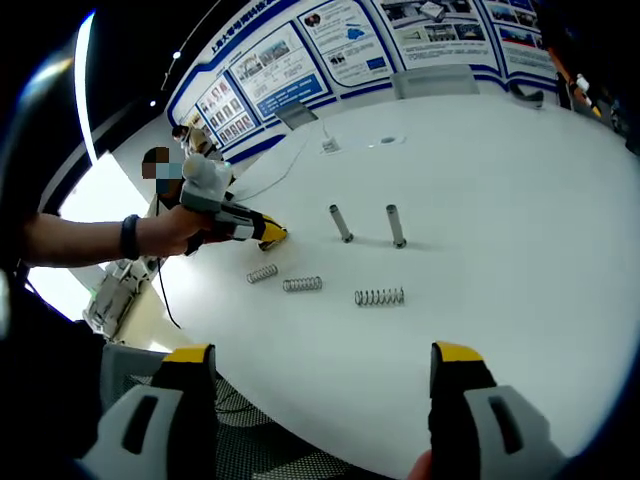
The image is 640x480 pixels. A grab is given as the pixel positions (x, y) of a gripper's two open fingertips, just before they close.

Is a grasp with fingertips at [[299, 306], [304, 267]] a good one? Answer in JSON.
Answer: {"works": true}

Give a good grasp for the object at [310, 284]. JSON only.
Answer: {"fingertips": [[300, 297], [305, 274]]}

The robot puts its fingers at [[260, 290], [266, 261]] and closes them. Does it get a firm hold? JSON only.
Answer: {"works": true}

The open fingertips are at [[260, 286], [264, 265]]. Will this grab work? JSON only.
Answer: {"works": true}

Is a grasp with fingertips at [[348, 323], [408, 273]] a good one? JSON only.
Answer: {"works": false, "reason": "slips"}

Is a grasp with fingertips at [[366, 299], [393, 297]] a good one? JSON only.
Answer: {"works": false, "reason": "too_narrow"}

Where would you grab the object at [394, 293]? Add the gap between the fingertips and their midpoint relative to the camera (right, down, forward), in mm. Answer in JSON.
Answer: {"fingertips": [[342, 301], [418, 293]], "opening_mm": 82, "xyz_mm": [58, 52, 209]}

